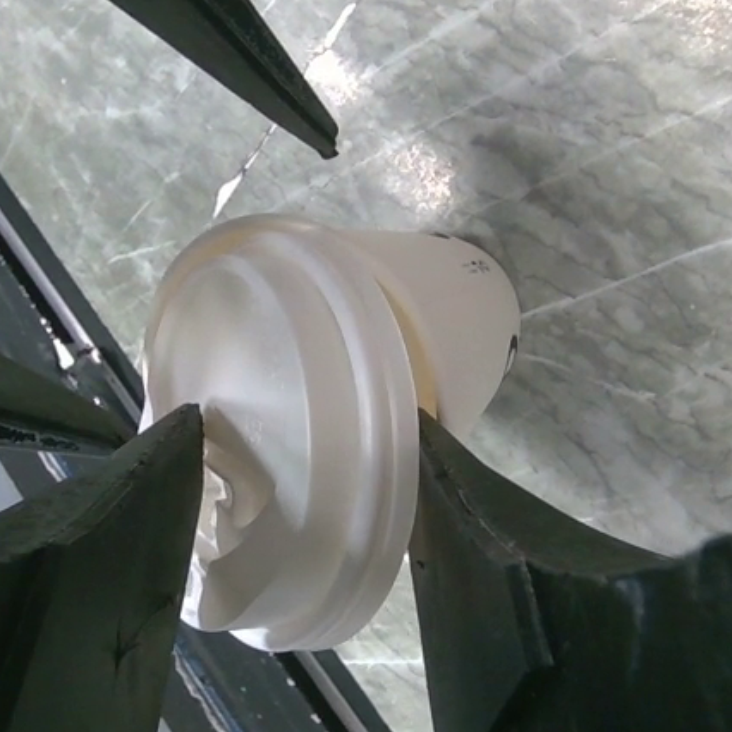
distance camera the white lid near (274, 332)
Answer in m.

Maybe 0.130 metres.

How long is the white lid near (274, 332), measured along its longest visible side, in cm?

Looks like 8.4 centimetres.

